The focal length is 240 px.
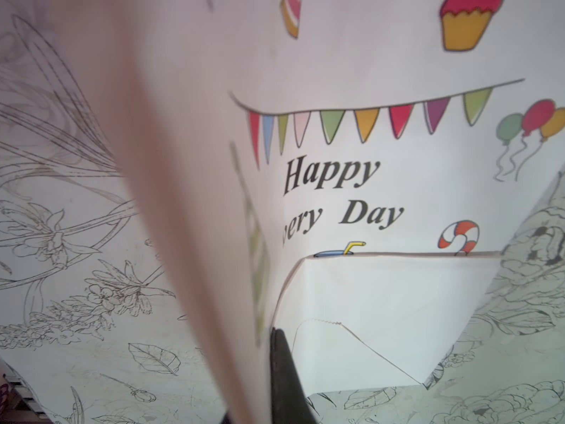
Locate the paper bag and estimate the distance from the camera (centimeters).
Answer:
[381, 183], 11.8 centimeters

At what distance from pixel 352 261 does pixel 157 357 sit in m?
0.17

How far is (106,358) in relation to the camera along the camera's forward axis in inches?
7.31

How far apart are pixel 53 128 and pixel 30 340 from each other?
0.562 ft

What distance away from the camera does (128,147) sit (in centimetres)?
10.5

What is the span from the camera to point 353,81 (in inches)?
3.70

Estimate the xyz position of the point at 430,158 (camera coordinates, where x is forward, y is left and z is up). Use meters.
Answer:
(0.112, -0.067, 0.023)

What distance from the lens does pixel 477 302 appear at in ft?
0.56

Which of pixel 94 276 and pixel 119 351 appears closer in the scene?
pixel 94 276

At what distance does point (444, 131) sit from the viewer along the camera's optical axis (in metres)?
0.11

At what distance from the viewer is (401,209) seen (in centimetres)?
12.5

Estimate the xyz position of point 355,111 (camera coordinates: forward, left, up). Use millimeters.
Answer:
(100, -30, 39)

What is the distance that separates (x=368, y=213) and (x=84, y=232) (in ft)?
0.51

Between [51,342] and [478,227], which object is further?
[51,342]

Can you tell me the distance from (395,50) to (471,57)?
30 millimetres

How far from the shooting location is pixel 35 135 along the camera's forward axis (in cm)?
10.1

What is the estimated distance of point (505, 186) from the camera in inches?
4.85

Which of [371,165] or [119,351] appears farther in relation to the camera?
[119,351]
